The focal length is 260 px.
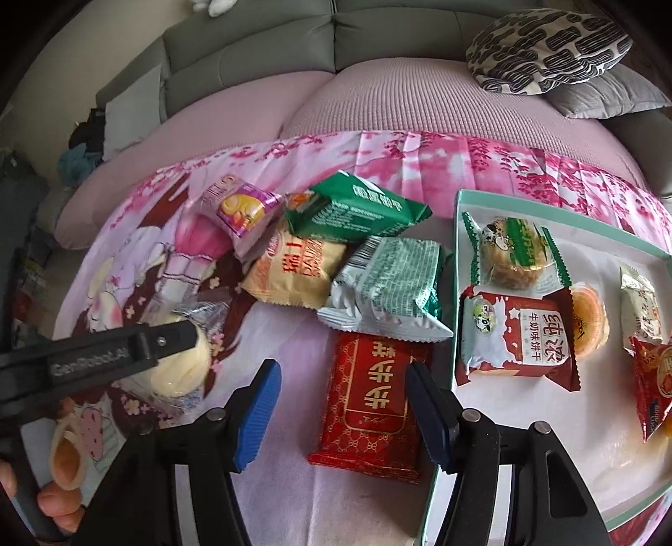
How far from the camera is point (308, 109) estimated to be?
0.368m

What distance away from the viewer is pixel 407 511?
0.102 m

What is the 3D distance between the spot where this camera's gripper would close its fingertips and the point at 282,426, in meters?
0.056

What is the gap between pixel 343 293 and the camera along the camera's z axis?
5.42 inches

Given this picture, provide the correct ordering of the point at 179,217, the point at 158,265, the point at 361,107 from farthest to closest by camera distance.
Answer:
the point at 361,107, the point at 179,217, the point at 158,265

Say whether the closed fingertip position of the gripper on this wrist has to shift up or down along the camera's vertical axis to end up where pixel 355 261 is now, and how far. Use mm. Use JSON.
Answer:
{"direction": "up", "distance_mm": 56}

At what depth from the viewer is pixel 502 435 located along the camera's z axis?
65 millimetres

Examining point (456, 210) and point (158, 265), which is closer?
point (456, 210)

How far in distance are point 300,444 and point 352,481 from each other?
1.47 inches

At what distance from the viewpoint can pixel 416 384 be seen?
0.096 m

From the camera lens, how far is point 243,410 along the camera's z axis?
7.7cm

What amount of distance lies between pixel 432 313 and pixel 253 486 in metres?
0.148

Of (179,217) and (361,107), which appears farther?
(361,107)

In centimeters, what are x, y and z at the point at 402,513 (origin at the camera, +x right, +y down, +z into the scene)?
(3.4, 12.0, 10.2)

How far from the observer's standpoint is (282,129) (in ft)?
1.316

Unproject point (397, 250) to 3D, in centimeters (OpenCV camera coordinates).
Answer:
(3.4, -2.7, 14.8)

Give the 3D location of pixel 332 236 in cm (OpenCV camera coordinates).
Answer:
(-0.5, -3.7, 15.9)

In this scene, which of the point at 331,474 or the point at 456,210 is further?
the point at 456,210

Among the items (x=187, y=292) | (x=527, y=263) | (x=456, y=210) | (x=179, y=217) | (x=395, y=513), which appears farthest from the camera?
(x=179, y=217)

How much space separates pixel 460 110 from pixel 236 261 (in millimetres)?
364

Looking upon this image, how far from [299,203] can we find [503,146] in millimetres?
267

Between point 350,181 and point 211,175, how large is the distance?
9.90 inches

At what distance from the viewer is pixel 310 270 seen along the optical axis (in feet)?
0.485

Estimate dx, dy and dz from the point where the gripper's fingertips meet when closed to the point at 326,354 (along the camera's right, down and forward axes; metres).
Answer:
(-0.009, -0.001, 0.026)

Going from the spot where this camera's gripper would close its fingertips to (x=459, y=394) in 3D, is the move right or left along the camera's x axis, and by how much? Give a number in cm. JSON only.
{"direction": "right", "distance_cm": 6.5}

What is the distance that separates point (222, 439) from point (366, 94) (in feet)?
1.572

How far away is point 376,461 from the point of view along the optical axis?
11.1cm
